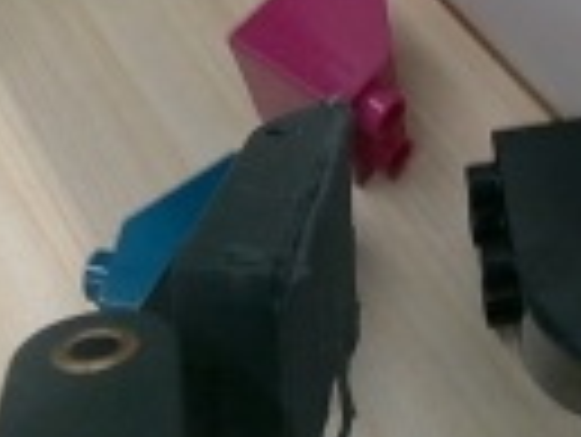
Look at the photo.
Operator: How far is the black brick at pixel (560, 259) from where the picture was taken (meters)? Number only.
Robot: 0.158
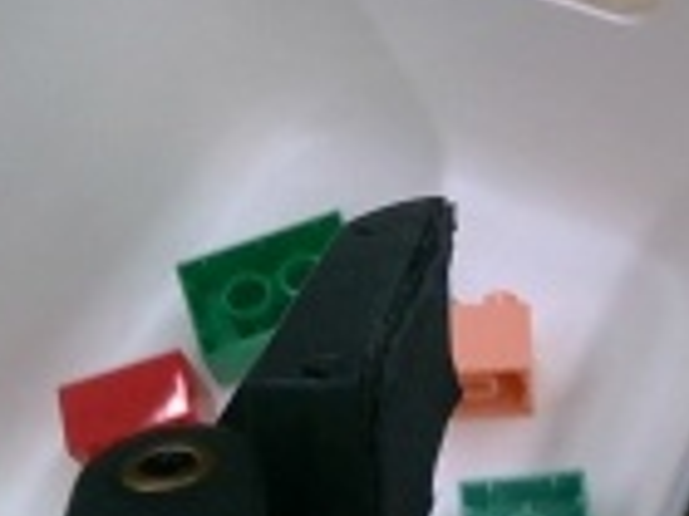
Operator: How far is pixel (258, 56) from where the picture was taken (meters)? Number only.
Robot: 0.325
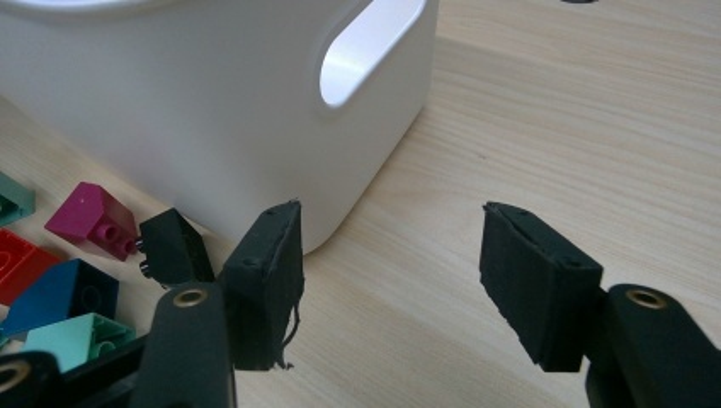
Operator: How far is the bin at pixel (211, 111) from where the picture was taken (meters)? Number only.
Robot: 0.103
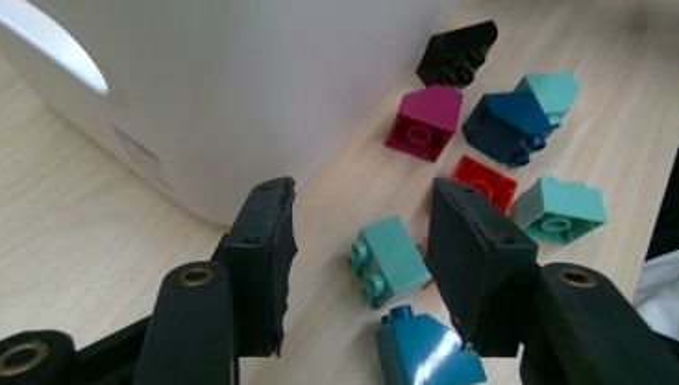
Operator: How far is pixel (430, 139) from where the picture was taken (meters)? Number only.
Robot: 0.237
